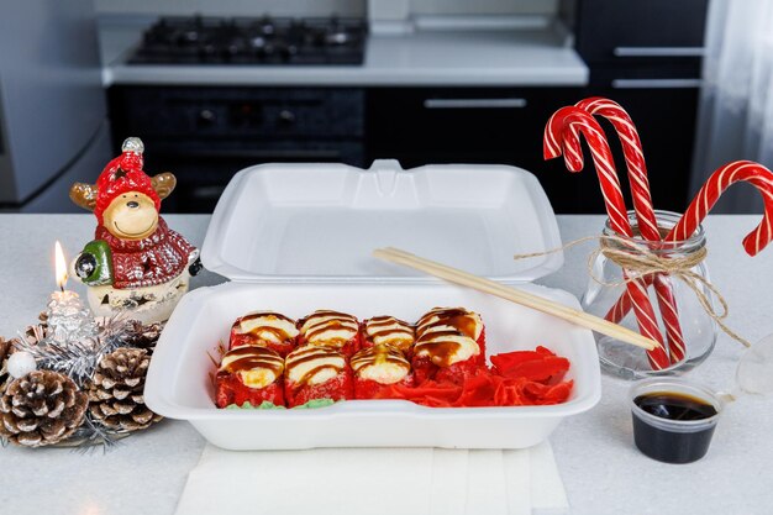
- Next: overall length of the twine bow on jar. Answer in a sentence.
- It's about 13.7 cm long.
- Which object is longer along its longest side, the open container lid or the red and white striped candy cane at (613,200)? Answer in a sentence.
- The open container lid is bigger.
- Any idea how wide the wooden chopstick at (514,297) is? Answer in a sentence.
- I'd estimate 0.7 cm.
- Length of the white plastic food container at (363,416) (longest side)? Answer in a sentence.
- I make the white plastic food container at (363,416) about 23.4 cm.
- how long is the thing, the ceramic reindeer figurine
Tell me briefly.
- around 10.3 cm
